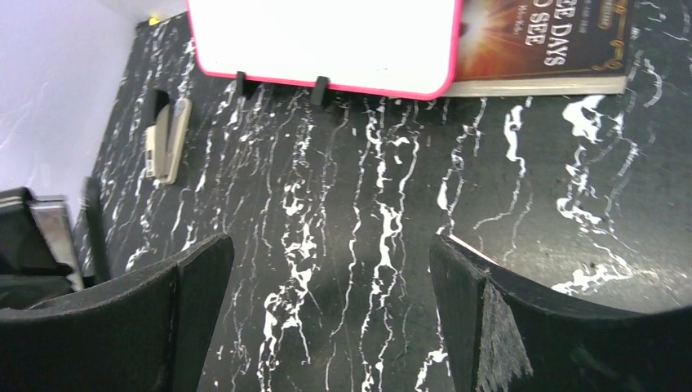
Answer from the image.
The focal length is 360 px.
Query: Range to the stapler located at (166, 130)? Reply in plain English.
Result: The camera is separated from the stapler located at (166, 130) by 56.7 cm.
